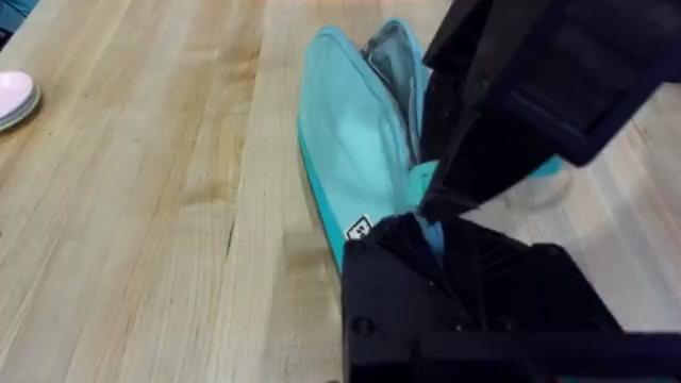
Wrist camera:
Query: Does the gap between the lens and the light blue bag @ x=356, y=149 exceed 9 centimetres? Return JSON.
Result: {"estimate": true}
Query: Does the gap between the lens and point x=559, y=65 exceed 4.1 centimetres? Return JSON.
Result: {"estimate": true}
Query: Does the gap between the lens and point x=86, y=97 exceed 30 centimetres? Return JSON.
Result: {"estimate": true}
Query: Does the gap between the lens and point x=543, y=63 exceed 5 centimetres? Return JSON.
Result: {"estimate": true}
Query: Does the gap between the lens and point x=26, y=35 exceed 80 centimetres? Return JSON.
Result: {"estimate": false}
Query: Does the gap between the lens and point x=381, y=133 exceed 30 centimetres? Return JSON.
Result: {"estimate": false}
